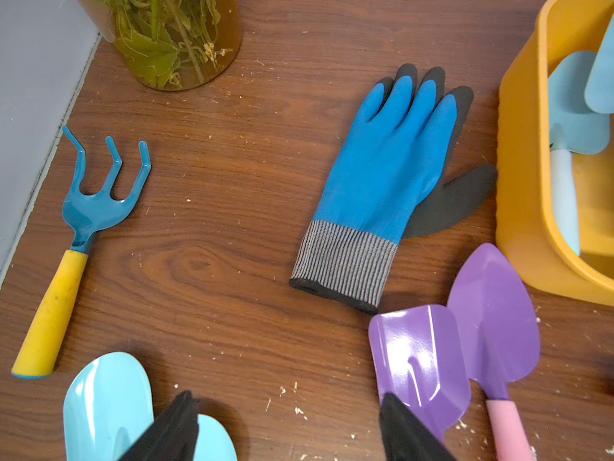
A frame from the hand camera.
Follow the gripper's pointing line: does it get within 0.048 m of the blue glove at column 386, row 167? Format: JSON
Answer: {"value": false}
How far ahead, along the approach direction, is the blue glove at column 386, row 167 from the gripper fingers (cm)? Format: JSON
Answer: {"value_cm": 18.4}
